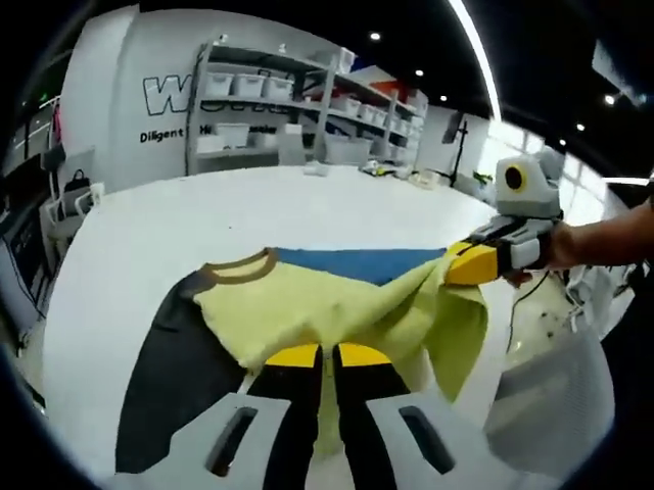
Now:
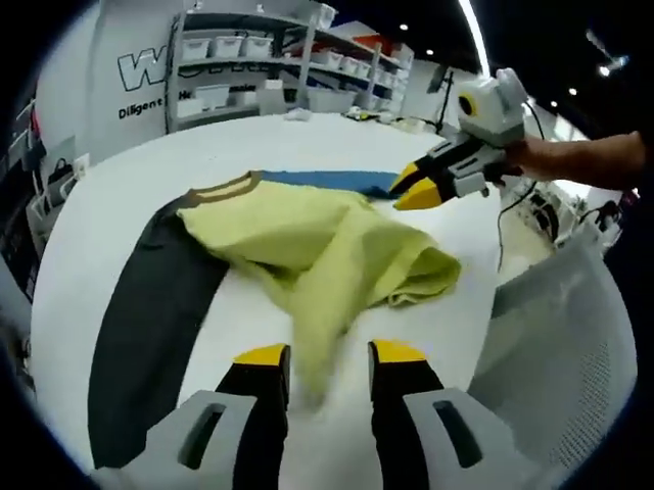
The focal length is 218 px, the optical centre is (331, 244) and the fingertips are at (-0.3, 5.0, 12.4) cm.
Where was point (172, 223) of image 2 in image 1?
[188, 303]
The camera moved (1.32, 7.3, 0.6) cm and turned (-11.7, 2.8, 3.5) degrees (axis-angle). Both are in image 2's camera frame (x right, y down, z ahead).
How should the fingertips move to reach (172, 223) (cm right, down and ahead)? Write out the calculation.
Same point in image 1: (188, 303)
Lens distortion: too large to triangulate
Depth by eye ≈ 23.9 cm
Right of the camera ≈ -21.8 cm
Down from the camera ≈ -3.0 cm
From the fingertips = (right, down, depth) - fingertips = (-21.8, -3.0, 23.9) - (-0.3, 5.0, 12.4) = (-21.5, -8.0, 11.5) cm
Between the fingers? no
